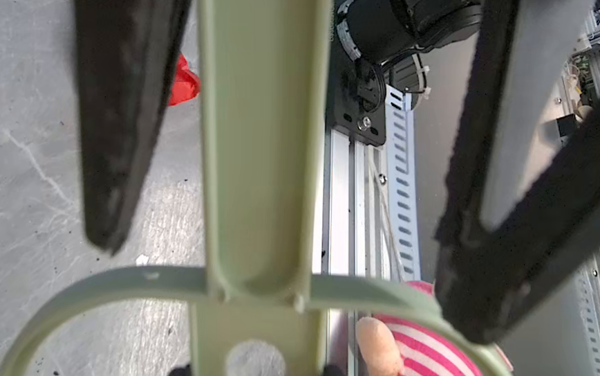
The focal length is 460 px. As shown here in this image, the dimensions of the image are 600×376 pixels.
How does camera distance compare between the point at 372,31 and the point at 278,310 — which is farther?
the point at 372,31

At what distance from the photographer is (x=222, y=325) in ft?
0.285

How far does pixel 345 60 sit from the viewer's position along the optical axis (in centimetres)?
42.3

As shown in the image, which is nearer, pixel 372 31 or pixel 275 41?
pixel 275 41

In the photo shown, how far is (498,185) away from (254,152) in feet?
0.137

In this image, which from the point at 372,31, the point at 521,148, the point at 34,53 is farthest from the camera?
the point at 372,31

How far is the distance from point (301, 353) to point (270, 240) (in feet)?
0.078

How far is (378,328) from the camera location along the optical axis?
31.8 centimetres

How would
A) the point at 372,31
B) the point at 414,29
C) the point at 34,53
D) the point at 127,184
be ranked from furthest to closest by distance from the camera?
the point at 372,31 > the point at 414,29 > the point at 34,53 > the point at 127,184

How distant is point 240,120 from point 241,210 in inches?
0.58

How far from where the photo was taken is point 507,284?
72 millimetres

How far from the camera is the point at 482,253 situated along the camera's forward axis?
7.7cm

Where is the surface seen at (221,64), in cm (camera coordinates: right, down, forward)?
(-1.1, -1.7, 6.4)

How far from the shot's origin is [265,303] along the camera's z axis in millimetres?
83

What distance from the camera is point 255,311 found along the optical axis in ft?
0.281

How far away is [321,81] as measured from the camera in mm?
66

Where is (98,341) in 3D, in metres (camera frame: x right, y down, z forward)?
(-0.107, 0.074, 0.247)

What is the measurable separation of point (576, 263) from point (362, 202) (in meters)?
0.345

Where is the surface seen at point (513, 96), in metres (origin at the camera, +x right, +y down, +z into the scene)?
(0.037, -0.015, 0.084)

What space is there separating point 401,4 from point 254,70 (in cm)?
34.8

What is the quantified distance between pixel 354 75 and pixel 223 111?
37.4cm

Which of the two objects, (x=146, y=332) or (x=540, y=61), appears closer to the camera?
(x=540, y=61)

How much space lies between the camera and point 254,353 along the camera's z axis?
0.760ft
